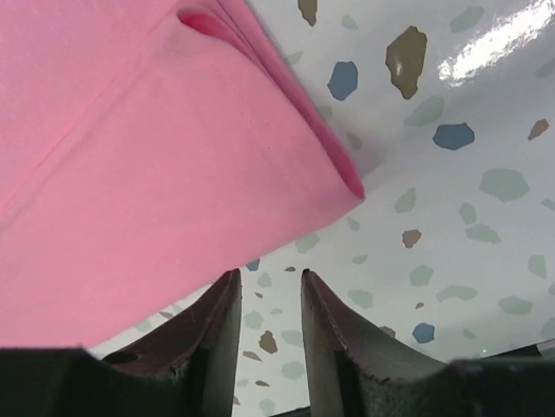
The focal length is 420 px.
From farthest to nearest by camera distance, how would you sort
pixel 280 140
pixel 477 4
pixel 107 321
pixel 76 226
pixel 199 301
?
pixel 107 321, pixel 76 226, pixel 280 140, pixel 477 4, pixel 199 301

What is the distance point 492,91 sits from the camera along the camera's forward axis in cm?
16.2

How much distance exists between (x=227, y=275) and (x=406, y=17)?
11.5 centimetres

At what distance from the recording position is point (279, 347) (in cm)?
26.4

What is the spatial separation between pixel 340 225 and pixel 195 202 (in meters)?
0.077

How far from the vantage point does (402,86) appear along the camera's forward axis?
0.169 metres

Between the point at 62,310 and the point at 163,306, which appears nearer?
the point at 163,306

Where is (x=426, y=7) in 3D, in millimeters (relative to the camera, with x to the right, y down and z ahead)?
(54, -73, 153)

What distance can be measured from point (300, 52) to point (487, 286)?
5.67 inches

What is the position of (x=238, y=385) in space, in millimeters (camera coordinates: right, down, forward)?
(-28, 129, 295)

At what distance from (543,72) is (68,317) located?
0.323 meters

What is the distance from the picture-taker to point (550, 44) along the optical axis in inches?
5.90

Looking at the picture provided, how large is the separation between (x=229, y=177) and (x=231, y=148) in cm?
1.6

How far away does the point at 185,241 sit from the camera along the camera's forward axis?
9.35 inches

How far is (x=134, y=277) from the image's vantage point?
263mm

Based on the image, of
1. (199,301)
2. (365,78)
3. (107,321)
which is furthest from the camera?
(107,321)

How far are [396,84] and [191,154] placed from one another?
0.332ft

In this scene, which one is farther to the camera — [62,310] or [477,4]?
[62,310]

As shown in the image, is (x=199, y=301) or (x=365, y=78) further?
(x=365, y=78)

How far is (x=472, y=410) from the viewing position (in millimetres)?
30

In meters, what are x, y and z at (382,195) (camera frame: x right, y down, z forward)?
(0.049, -0.006, 0.194)

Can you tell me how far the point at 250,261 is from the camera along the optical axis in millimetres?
233

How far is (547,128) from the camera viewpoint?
0.163 metres
